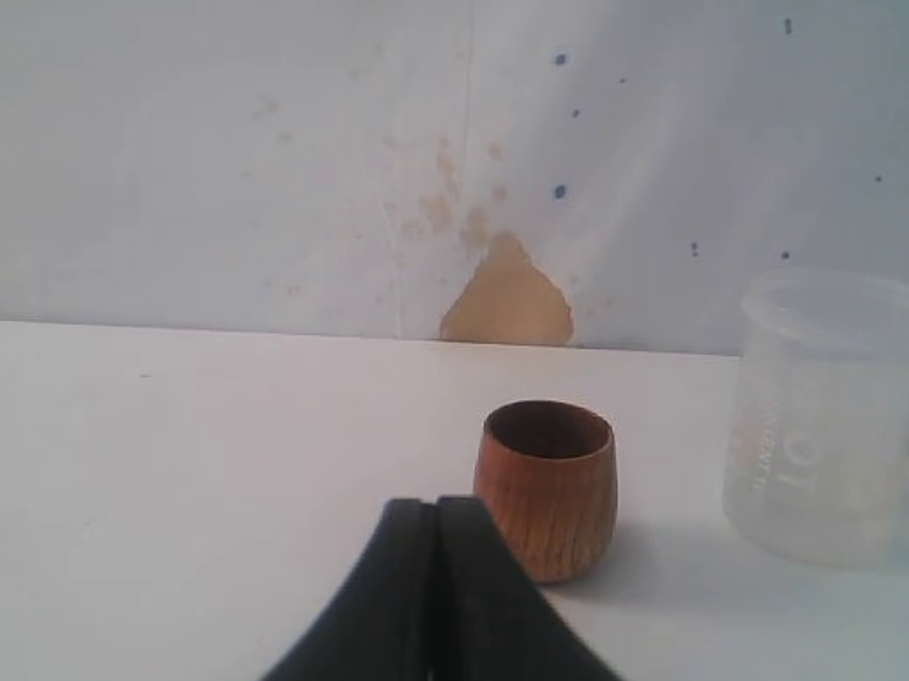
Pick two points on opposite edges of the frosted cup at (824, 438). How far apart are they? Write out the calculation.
Actual span ≈ 16.3 cm
Edges: (803, 558), (854, 273)
Span in the image = √((854 - 803)² + (558 - 273)²) = 290 px
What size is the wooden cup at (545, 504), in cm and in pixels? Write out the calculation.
Actual span ≈ 9.6 cm
Edges: (545, 401), (545, 583)
Span in the image = 583 - 401 = 182 px
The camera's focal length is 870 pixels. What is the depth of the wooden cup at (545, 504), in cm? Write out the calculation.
Distance = focal length × actual span / span in the image = 870 × 9.6 / 182 = 45.9 cm
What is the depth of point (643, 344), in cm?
74.5
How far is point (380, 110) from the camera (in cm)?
68.6
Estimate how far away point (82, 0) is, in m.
0.672
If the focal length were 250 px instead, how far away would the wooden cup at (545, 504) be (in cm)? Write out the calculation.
Distance = focal length × actual span / span in the image = 250 × 9.6 / 182 = 13.2 cm
